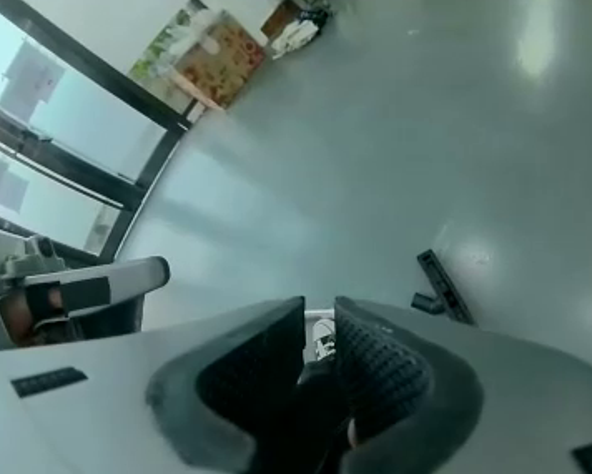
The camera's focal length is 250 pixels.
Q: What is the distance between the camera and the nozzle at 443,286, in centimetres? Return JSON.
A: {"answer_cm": 55.3}
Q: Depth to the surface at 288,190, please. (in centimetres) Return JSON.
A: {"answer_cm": 101.3}
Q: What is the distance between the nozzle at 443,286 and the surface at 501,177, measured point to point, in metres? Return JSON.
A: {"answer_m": 0.328}
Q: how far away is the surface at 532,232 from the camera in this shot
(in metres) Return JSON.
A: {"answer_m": 0.457}
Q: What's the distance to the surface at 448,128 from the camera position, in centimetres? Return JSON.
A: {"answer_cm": 64.8}
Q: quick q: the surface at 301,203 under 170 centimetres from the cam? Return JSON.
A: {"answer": true}
